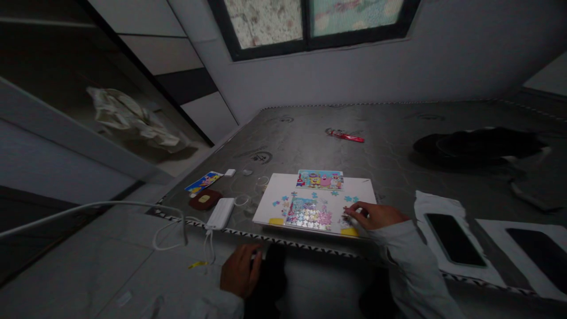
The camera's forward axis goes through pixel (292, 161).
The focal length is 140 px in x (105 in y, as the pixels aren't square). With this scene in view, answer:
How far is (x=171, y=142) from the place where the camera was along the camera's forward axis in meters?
1.190

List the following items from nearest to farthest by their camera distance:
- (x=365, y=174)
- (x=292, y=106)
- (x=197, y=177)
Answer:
(x=365, y=174)
(x=197, y=177)
(x=292, y=106)

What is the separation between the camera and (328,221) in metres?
0.371

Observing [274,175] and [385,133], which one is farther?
[385,133]

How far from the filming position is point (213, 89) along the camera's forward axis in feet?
4.533

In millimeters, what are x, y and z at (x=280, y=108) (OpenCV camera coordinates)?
(-118, -726, 1403)

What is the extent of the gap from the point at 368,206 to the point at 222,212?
1.712 feet

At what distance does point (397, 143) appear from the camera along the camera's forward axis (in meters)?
0.762

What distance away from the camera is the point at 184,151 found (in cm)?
144.4

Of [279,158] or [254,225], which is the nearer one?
[254,225]

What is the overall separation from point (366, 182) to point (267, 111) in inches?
51.64

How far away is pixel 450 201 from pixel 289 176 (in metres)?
0.581

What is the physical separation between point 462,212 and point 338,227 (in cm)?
45.1

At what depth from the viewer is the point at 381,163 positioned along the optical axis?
66.3 cm

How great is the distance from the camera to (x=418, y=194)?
522 mm

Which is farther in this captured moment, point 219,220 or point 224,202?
point 224,202

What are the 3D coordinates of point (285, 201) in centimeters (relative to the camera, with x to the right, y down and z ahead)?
(-2.3, 16.5, 42.9)

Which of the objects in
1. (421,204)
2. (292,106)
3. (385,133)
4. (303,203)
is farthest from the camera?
(292,106)

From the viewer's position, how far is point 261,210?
1.363 ft

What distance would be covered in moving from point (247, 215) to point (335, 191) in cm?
36.6

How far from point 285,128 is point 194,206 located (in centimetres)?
83.6

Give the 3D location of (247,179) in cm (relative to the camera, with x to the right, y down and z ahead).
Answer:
(-22.3, 11.2, 67.6)

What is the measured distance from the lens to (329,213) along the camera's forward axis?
0.386 meters
